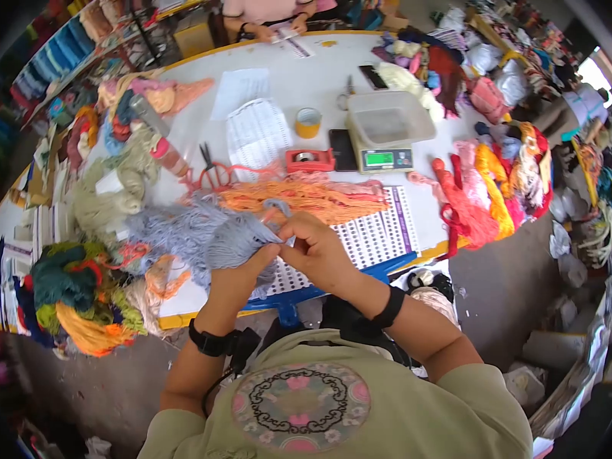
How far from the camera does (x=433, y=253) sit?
689mm

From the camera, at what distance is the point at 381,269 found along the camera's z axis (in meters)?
0.67

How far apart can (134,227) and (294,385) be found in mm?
663

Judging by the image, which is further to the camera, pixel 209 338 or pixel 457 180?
pixel 457 180

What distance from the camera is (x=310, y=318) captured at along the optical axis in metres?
1.21

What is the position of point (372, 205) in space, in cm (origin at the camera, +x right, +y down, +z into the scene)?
(20.5, -7.4, 70.4)

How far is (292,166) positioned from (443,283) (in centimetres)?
109.6

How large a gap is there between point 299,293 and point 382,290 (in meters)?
0.38

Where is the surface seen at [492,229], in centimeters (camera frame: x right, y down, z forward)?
(70.4, 0.1, 68.5)

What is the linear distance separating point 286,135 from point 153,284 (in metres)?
0.61

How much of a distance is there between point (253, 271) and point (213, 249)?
0.193 ft

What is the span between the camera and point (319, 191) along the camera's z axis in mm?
686

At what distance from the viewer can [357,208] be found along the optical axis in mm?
697

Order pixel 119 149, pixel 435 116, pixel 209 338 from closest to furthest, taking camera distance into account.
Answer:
pixel 209 338 < pixel 119 149 < pixel 435 116

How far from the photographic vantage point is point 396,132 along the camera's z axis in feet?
2.19

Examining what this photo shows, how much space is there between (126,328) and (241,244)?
658mm

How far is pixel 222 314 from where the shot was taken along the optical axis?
28.4 centimetres

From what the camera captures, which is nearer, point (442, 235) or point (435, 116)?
point (442, 235)

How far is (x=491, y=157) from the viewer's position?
67.9 centimetres

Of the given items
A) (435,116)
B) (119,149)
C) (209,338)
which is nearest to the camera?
(209,338)

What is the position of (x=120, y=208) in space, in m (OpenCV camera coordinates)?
(-0.593, -0.066, 0.581)

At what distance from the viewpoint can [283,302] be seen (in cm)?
64.0

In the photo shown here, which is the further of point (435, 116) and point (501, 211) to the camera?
point (435, 116)
